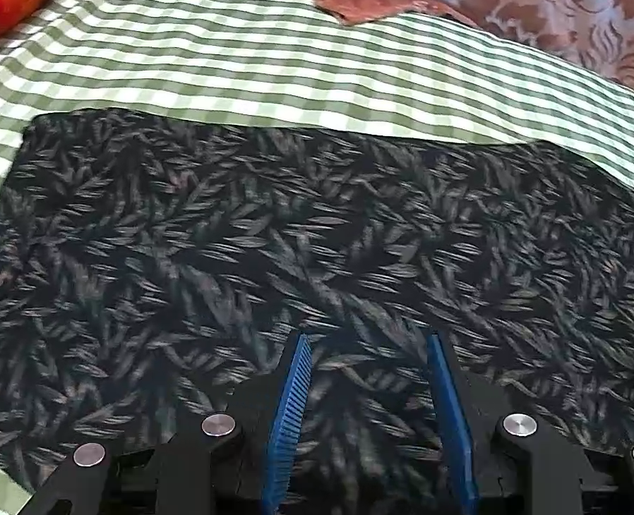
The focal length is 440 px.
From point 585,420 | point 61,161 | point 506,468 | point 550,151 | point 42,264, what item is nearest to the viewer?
point 506,468

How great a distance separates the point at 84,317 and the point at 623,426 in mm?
221

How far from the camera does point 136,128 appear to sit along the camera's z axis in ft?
0.69

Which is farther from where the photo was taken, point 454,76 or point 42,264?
point 454,76

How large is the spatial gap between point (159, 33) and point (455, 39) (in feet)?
0.93

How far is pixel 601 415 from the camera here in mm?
141

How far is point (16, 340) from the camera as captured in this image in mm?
135

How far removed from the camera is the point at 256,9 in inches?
14.39

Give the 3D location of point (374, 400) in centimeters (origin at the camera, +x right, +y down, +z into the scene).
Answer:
(1.8, 4.6, 13.3)

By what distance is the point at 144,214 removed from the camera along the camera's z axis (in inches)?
7.24

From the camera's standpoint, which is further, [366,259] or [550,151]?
[550,151]

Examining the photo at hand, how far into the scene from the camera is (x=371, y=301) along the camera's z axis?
0.16 metres

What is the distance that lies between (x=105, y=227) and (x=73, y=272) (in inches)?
1.05

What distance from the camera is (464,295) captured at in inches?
6.65

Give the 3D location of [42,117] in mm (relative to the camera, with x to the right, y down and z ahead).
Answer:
(-156, -74, 199)

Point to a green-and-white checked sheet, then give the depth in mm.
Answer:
(228, 47), 319 mm

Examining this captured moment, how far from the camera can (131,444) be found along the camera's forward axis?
12.1cm

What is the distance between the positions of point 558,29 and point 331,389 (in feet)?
1.71
